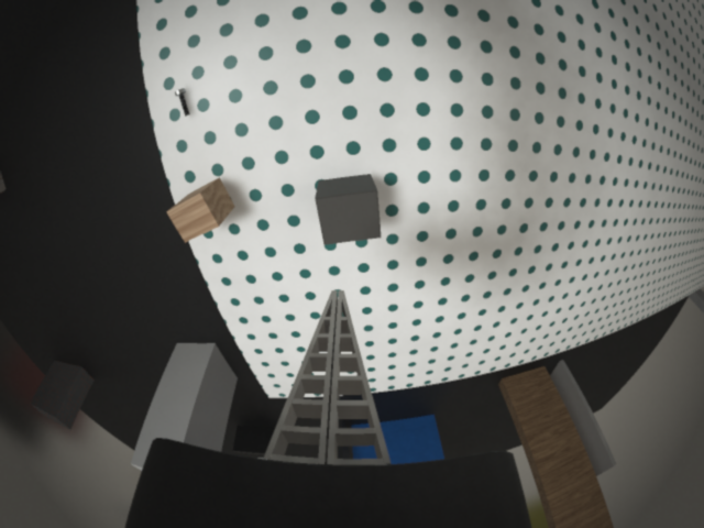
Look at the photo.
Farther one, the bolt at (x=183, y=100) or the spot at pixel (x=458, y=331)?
the spot at pixel (x=458, y=331)
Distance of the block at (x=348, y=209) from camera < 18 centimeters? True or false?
false
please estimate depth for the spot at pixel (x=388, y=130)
24.7 centimeters
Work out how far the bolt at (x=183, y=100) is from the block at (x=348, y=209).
20.0 centimeters
